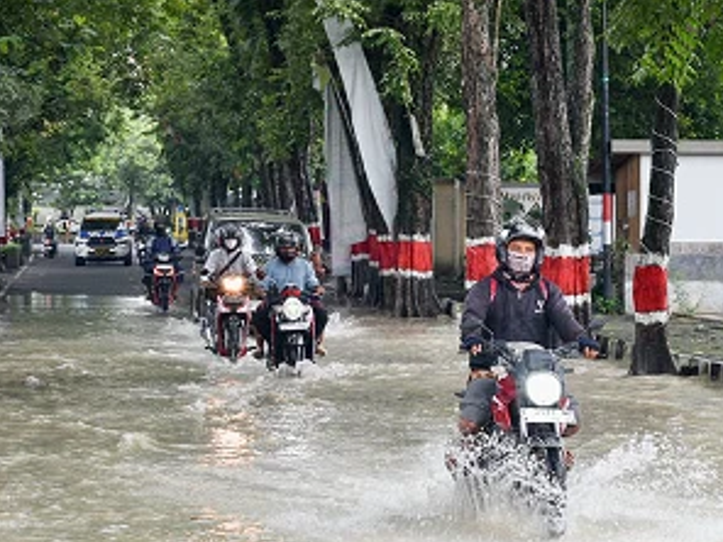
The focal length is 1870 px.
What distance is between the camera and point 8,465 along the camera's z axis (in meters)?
14.0

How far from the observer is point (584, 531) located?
35.6 ft

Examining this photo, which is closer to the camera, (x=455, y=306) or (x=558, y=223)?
(x=558, y=223)

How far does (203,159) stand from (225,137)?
16.6 metres

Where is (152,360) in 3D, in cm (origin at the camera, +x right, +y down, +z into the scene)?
(-282, 121, 2522)

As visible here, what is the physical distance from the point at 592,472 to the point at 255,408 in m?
5.98

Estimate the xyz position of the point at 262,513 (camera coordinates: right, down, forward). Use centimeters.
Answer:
(-61, 151, 1158)

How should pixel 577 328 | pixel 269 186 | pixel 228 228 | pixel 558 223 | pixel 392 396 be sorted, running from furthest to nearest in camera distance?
pixel 269 186 → pixel 228 228 → pixel 558 223 → pixel 392 396 → pixel 577 328

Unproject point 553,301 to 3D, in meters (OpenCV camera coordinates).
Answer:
(1.17, 0.19, 11.53)

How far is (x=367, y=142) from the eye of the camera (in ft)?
119

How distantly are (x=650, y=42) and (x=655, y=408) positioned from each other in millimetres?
4701

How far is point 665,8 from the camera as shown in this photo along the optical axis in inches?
785

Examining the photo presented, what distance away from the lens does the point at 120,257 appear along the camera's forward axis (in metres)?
76.8

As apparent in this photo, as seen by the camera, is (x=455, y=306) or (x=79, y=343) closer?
(x=79, y=343)

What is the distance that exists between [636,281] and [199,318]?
10943mm

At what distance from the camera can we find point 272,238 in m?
31.4

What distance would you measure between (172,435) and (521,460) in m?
5.78

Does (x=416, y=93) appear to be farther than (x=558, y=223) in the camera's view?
Yes

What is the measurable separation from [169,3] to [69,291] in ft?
27.0

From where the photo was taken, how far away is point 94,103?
5601 cm

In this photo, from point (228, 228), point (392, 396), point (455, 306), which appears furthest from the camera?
point (455, 306)

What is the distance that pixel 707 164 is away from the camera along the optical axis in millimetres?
35851

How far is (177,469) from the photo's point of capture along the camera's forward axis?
45.1 ft
